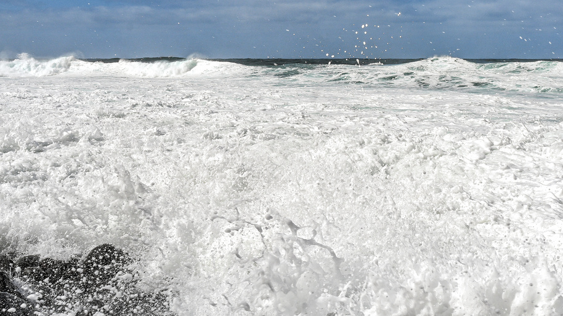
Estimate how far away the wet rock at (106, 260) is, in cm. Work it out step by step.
Edges: (88, 279), (122, 250)
Real span ~ 33.3 cm
Span in pixels = sqrt((122 - 88)**2 + (279 - 250)**2) = 45 px
Focal length ~ 540 px
Distance = focal length * real span / span in pixels = 540 * 33.3 / 45 = 399.6 cm
